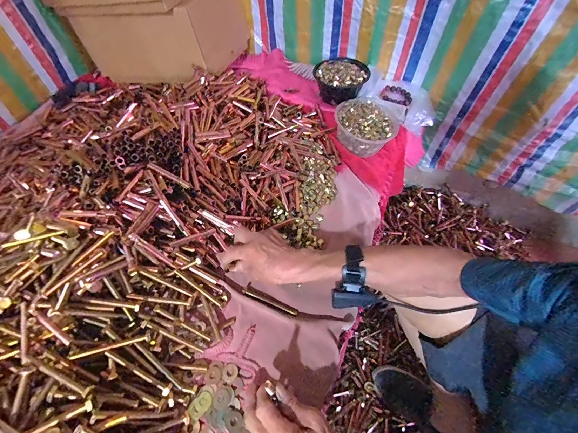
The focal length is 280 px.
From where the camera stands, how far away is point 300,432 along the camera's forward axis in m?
0.34

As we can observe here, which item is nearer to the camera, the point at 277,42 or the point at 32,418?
the point at 32,418

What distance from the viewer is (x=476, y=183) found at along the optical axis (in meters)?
1.09

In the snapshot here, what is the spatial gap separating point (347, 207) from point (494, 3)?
613mm

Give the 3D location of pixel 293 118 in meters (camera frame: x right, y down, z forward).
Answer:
(0.012, -0.260, 0.739)

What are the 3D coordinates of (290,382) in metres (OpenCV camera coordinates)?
(0.003, 0.257, 0.429)

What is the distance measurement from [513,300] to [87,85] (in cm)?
115.1

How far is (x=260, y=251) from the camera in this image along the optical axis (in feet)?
1.47

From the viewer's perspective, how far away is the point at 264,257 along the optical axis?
1.470 feet

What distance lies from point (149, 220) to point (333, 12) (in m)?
0.78

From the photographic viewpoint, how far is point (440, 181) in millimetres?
1175

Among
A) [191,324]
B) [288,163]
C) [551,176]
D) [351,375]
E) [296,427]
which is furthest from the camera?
[551,176]

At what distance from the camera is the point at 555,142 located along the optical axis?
83.6 cm

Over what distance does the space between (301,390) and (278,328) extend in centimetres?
9.5

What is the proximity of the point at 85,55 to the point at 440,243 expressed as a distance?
4.430 ft

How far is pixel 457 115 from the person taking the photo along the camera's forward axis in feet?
2.95

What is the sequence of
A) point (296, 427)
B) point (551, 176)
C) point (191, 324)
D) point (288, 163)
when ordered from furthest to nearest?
point (551, 176) → point (288, 163) → point (191, 324) → point (296, 427)

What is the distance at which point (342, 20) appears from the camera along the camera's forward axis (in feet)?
2.69

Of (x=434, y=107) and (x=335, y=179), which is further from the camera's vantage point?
(x=434, y=107)

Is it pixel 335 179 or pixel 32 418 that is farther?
pixel 335 179

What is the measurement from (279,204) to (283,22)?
650 mm

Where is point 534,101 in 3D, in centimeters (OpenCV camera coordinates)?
(66.9, -31.3, 75.7)

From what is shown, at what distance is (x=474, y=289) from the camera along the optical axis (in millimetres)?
338
